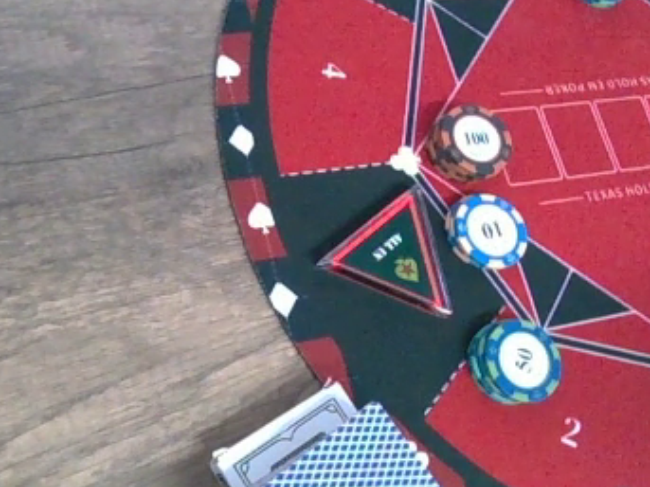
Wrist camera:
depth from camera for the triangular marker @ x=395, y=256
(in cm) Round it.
37
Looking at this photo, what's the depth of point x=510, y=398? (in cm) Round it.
36
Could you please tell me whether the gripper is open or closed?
I can't tell, because the gripper's jaws can't be clearly made out in this photo.
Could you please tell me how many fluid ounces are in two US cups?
16 US fluid ounces
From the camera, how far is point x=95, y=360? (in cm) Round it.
31
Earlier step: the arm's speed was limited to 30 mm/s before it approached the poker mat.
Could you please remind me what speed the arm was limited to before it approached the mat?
The arm was limited to 30 mm/s.
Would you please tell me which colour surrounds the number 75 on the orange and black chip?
The orange and black chip is marked 100 rather than 75, and its number is on a white centre.
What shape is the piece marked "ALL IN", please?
A triangle
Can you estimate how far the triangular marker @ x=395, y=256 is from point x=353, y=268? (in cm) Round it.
2
